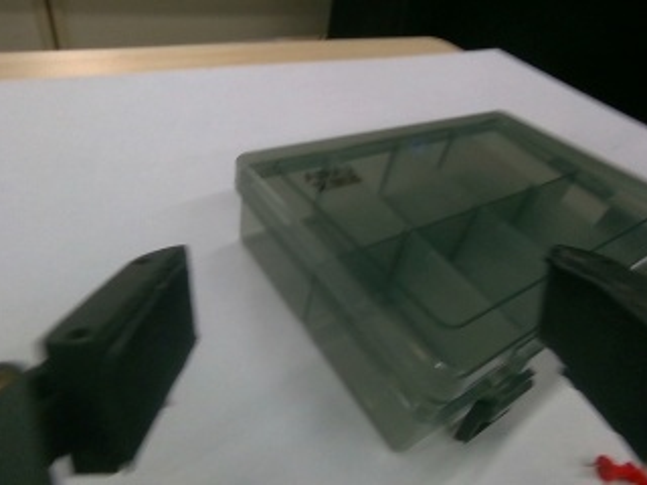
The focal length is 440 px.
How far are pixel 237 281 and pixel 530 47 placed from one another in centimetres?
108.8

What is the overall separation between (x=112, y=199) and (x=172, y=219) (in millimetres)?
34

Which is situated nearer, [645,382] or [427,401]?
[645,382]

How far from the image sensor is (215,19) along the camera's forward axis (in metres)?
1.48

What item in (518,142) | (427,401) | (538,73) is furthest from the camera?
(538,73)

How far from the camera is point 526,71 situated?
53.0 centimetres

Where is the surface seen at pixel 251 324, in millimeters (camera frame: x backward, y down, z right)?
(-187, 35, -31)

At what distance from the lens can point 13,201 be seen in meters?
0.21

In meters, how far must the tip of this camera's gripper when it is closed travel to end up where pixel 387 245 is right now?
0.07

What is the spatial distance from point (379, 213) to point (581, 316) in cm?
12.2

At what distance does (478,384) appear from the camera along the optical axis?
141 mm

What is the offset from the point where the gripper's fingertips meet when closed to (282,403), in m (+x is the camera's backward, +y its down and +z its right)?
(-0.050, 0.052, -0.025)

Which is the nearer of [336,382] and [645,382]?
[645,382]

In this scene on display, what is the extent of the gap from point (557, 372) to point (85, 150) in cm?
27.3

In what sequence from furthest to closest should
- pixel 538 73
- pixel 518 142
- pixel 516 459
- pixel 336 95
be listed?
1. pixel 538 73
2. pixel 336 95
3. pixel 518 142
4. pixel 516 459

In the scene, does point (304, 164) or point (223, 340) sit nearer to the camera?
point (223, 340)

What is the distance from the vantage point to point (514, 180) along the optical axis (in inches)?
9.51

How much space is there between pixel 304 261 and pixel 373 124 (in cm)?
20.9

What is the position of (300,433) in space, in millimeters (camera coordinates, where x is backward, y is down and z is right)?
(-156, 68, -8)

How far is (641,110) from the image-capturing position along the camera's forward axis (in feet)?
2.77

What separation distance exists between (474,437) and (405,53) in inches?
19.37

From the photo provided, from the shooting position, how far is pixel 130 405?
0.07 metres

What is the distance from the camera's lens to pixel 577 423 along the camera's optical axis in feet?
0.59

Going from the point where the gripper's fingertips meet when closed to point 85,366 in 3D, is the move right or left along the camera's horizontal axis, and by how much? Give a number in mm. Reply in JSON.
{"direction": "left", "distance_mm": 43}

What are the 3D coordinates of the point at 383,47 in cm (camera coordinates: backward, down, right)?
(-55.2, -24.6, 7.5)

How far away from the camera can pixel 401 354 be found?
0.460ft

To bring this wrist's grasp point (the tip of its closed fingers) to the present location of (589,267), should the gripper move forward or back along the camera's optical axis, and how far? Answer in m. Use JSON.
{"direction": "back", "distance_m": 0.031}
